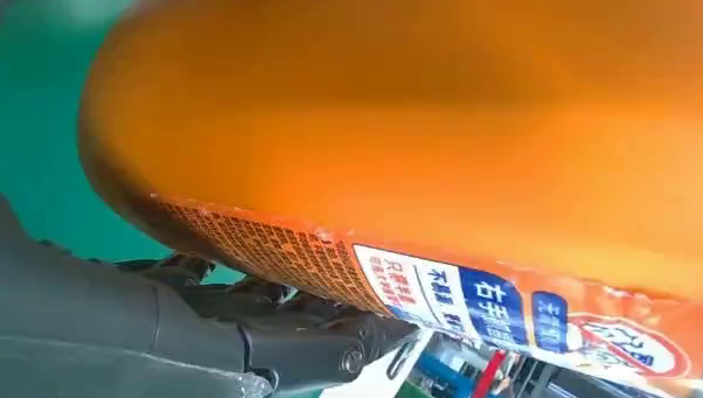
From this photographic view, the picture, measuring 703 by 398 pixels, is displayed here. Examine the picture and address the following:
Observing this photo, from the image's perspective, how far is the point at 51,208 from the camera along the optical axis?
0.929 ft

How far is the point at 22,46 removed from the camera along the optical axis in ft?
0.751

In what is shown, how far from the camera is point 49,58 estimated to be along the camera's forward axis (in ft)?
0.797

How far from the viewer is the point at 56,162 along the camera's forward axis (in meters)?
0.273

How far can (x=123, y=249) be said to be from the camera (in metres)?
0.344

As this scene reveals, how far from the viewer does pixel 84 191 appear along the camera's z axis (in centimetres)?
29.8
